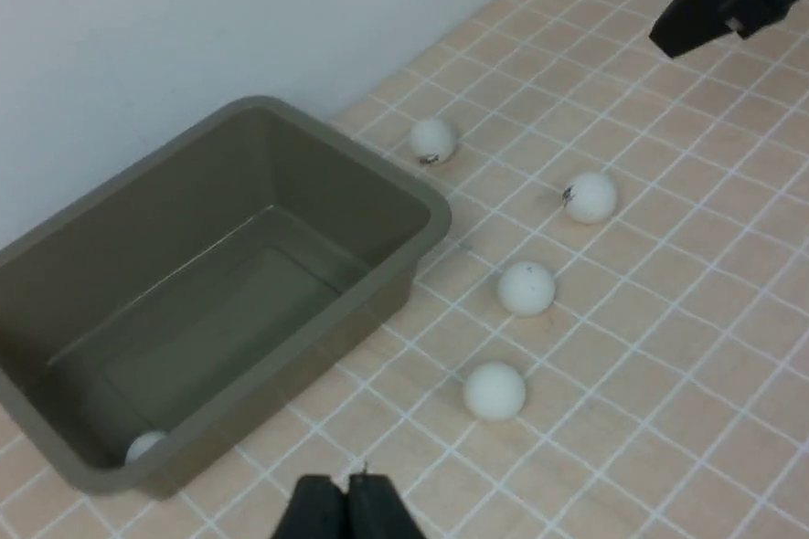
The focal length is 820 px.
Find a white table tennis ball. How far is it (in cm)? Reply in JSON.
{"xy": [494, 386], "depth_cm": 53.5}
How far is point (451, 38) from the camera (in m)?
0.855
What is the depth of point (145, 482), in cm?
50.1
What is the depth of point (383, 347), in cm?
61.2
